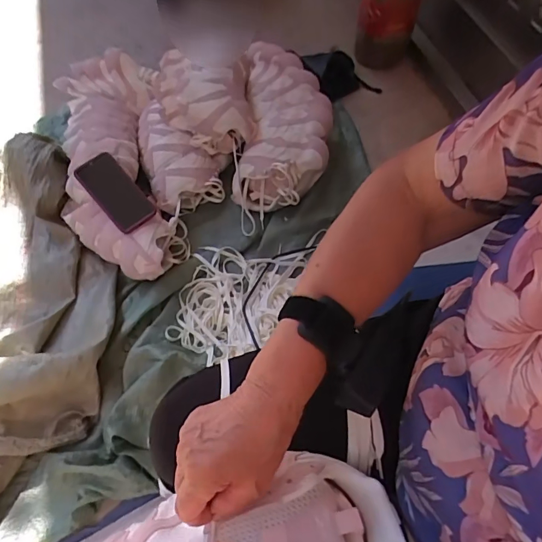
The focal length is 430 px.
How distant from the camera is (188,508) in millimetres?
291

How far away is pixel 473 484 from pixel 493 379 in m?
0.090

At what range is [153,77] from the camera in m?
1.025

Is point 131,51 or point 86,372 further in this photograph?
point 131,51

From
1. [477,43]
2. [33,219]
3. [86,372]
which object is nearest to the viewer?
[86,372]

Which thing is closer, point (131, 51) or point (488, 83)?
point (488, 83)

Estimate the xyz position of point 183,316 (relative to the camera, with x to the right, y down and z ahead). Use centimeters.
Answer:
(-17.1, 8.9, 84.2)

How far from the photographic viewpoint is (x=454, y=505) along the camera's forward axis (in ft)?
1.010

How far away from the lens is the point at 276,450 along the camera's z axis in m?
0.296

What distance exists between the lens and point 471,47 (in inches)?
42.94

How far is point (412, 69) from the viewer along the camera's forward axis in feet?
3.632

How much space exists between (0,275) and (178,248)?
0.348m

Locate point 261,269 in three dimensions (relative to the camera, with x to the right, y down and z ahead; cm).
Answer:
(-2.0, -0.3, 90.2)

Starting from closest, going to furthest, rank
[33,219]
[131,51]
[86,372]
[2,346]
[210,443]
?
[210,443] → [86,372] → [2,346] → [33,219] → [131,51]

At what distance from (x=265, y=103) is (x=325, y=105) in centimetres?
13.6

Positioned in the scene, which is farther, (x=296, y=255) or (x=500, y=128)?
(x=296, y=255)

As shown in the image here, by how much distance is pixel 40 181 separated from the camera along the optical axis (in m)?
0.870

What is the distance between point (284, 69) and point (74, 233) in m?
0.582

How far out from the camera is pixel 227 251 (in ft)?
3.012

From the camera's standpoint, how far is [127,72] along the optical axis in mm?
1005

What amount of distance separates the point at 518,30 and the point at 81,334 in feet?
3.515

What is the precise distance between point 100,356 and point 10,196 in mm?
438

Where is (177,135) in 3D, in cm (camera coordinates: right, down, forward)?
(-20.8, -30.1, 95.2)
